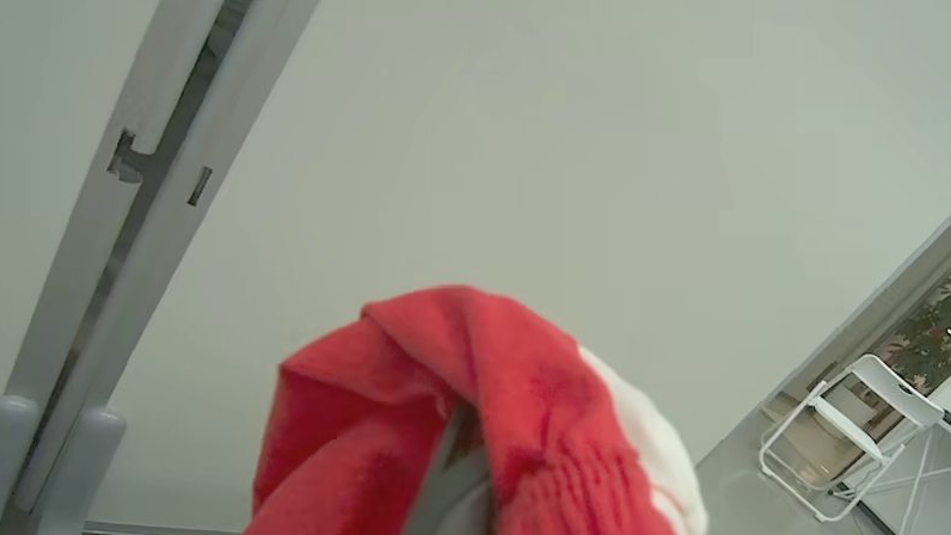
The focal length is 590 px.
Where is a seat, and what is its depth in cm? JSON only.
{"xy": [869, 371], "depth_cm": 282.2}
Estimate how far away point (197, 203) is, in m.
0.46
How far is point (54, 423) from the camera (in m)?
0.52
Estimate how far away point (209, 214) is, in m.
0.47
